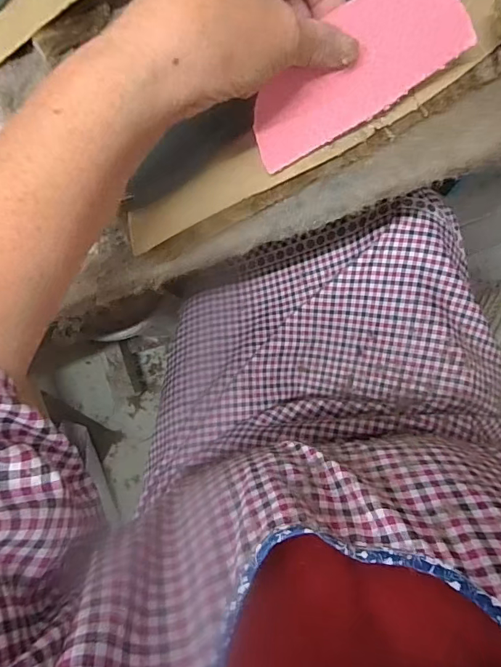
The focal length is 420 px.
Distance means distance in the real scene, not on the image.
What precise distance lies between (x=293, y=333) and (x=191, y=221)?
23.4 centimetres

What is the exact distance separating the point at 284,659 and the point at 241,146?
0.295m

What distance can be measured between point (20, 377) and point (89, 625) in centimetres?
12.1

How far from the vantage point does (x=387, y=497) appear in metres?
0.248

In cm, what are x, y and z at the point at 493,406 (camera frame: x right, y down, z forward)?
(25.5, 7.7, 42.9)

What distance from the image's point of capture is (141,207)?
290 mm

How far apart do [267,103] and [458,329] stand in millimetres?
310

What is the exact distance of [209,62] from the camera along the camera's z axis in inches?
7.16

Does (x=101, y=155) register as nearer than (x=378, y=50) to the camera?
Yes

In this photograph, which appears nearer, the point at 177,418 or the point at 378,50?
the point at 378,50

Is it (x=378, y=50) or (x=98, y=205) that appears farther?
(x=378, y=50)

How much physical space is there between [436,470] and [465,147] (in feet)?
0.714

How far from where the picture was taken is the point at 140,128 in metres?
0.185

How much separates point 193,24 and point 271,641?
27.6 cm

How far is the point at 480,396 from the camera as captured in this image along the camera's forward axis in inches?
16.56

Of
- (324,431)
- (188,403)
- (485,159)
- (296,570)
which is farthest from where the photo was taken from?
(188,403)

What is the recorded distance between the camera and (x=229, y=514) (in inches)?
10.08

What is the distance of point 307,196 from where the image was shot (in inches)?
11.59

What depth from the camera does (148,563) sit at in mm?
234

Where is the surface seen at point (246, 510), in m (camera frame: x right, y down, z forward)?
(-0.002, 0.106, 0.250)

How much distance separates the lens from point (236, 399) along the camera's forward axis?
471 millimetres

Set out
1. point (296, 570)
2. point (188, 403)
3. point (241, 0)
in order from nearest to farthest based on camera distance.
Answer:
1. point (241, 0)
2. point (296, 570)
3. point (188, 403)

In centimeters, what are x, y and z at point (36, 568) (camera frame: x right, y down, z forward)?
(-10.4, 11.5, 20.6)
